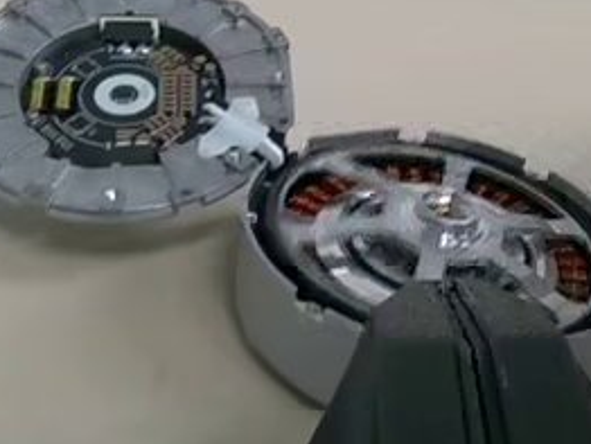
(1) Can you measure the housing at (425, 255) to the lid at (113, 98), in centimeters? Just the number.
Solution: 9.2
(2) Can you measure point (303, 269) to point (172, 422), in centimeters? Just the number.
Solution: 4.1
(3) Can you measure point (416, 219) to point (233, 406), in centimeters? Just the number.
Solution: 6.3
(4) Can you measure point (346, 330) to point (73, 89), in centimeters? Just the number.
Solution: 10.6
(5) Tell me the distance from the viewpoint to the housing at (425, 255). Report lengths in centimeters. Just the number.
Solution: 20.2
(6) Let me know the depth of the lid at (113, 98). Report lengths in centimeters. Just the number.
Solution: 23.4
